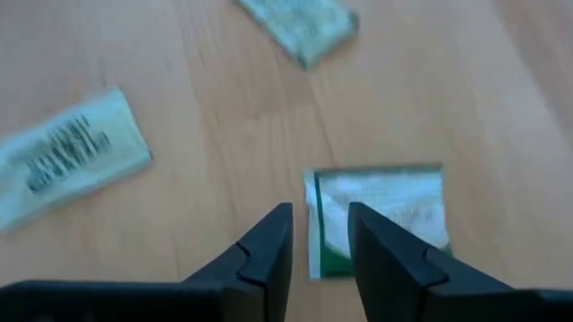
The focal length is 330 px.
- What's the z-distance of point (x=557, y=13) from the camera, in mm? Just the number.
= 150
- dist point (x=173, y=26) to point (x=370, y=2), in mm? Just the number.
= 90
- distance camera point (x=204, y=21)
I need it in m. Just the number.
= 0.143
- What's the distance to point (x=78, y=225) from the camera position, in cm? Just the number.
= 11.9
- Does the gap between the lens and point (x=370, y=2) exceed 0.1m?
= yep
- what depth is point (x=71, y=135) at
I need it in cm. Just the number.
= 12.7
